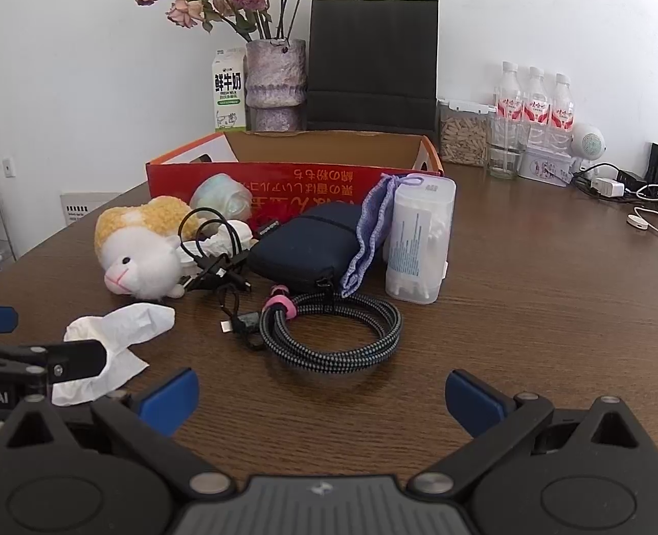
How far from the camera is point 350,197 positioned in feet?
1.241

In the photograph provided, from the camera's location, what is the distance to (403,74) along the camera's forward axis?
645 mm

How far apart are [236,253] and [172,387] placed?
0.713ft

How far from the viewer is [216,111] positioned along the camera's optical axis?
773 millimetres

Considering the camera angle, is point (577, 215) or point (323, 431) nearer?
point (323, 431)

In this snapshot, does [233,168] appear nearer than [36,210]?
Yes

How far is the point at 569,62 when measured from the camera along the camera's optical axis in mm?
618

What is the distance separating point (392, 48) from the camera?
24.77 inches

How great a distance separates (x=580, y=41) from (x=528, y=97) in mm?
211

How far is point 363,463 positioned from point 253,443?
0.183 ft

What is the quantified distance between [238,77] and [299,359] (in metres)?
0.729

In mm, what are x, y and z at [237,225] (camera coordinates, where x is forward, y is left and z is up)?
(332, 81, 38)

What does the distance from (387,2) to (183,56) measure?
53.9 centimetres

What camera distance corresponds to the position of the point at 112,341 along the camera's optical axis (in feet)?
0.695

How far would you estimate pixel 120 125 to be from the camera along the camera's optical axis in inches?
37.65

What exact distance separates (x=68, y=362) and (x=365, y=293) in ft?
0.705

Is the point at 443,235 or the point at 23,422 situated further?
the point at 443,235

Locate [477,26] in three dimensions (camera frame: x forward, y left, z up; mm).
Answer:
(646, -315, 514)

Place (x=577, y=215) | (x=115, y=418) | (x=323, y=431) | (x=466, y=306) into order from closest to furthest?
(x=115, y=418) → (x=323, y=431) → (x=466, y=306) → (x=577, y=215)

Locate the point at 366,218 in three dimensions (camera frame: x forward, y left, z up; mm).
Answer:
(259, -26, 34)

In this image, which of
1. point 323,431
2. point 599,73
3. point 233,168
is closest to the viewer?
point 323,431

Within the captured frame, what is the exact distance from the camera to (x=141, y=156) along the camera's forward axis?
0.991 metres

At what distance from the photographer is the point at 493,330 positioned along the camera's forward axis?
25.5 cm
